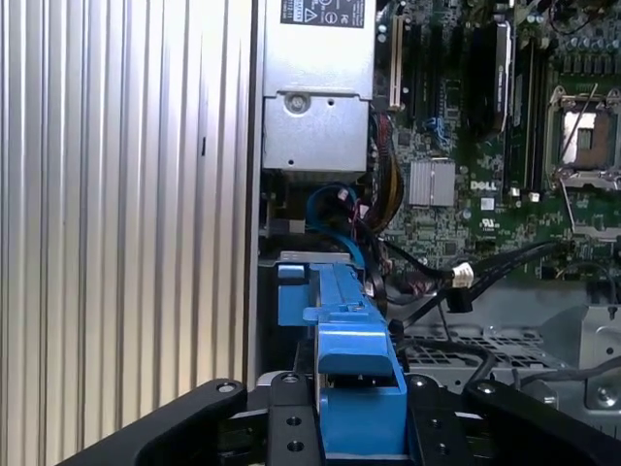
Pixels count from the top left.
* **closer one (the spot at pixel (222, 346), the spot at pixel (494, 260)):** spot at pixel (494, 260)
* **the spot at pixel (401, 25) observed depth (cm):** 35.4
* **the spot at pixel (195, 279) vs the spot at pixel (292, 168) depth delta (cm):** 16.8
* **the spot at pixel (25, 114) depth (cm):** 38.7
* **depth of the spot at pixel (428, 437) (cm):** 8.4
